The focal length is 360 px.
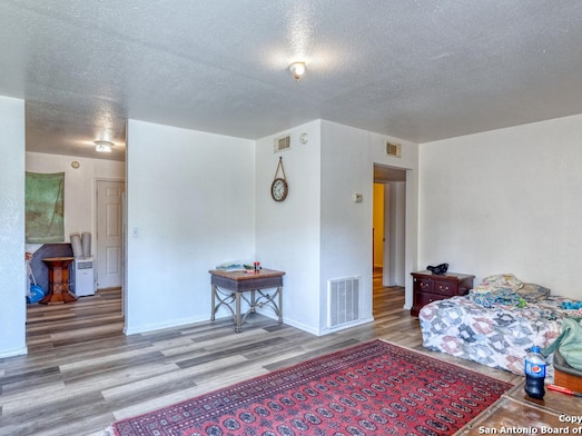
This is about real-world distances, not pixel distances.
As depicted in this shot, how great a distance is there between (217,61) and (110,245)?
5.27 meters

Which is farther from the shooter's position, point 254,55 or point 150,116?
point 150,116

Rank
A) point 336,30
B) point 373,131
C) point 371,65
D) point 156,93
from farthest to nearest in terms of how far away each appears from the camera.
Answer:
point 373,131 > point 156,93 > point 371,65 > point 336,30

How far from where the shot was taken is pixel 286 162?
15.2ft

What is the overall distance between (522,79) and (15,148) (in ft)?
15.1

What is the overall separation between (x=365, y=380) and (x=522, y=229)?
9.50 ft

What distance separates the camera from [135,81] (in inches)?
117

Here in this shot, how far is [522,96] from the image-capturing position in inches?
133

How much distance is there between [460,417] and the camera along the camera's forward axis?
93.5 inches

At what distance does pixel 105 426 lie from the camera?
222 cm

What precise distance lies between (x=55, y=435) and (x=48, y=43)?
2.51m

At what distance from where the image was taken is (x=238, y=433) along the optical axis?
218cm

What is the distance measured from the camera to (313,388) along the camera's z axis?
9.09 feet

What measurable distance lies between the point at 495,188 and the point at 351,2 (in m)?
3.62

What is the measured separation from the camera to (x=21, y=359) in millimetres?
3251

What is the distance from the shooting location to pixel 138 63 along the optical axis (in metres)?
2.63

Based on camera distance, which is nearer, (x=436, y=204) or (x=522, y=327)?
(x=522, y=327)

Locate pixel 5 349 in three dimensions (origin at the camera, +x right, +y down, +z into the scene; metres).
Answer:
(-2.74, 1.26, 3.32)

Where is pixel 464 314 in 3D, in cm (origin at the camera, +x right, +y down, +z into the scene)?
(167, 93, 349)

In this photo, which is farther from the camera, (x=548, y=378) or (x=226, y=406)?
(x=548, y=378)

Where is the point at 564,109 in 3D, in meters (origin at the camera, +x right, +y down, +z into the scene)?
(2.83, -1.12, 3.78)

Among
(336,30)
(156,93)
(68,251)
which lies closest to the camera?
(336,30)

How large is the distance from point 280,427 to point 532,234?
3753mm
